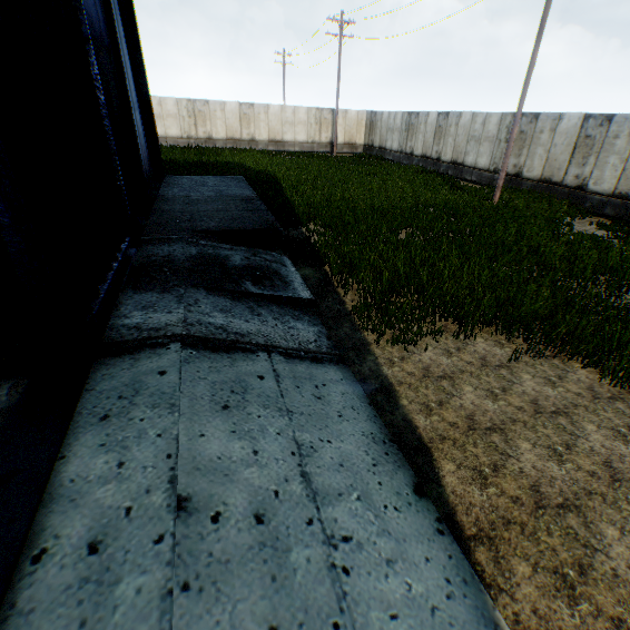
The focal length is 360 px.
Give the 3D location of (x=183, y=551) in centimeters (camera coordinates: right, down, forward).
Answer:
(-82, 148, 225)

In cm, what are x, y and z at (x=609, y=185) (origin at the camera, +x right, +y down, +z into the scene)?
(1204, -529, 1412)

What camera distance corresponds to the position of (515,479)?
3.49 meters

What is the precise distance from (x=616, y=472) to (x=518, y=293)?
409 cm

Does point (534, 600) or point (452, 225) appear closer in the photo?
point (534, 600)

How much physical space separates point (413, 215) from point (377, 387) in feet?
31.0

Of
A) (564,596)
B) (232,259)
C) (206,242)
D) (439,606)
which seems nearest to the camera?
(439,606)

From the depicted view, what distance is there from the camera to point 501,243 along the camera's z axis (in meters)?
9.97

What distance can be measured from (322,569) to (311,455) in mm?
1000

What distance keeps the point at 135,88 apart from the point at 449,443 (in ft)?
46.9

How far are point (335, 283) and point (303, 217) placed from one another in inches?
170

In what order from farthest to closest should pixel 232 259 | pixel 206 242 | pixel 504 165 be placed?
pixel 504 165, pixel 206 242, pixel 232 259

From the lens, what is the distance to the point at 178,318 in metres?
4.76

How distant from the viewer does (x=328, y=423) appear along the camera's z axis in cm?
381

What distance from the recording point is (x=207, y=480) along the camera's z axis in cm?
275

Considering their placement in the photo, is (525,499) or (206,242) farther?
(206,242)

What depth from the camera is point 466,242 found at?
9565 mm

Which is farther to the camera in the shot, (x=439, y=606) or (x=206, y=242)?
(x=206, y=242)

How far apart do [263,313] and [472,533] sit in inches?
157

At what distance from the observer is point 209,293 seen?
5.72 m

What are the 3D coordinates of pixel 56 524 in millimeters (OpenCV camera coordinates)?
(-1683, 1370, 2375)

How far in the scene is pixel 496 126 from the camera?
63.4ft

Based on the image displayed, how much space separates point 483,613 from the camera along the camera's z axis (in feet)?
8.08
